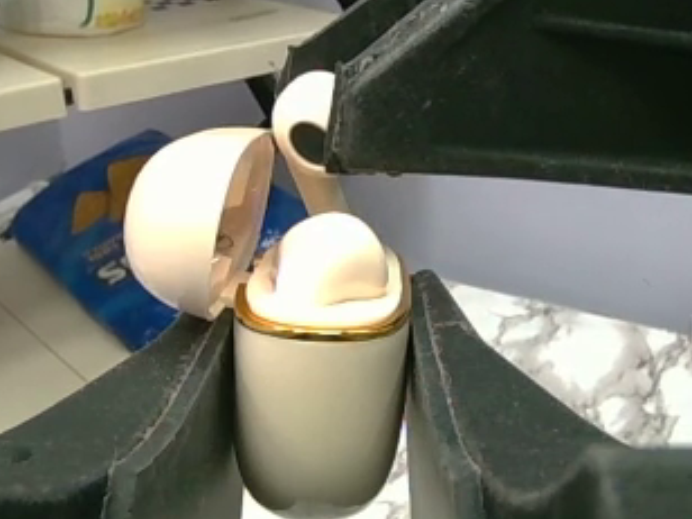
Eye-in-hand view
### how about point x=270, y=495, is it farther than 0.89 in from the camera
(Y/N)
Y.

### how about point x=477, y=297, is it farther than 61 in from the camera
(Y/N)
N.

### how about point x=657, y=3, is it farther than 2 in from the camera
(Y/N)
Y.

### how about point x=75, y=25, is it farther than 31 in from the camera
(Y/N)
N.

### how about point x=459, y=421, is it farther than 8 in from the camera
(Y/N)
N.

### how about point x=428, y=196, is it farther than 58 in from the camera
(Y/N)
N.

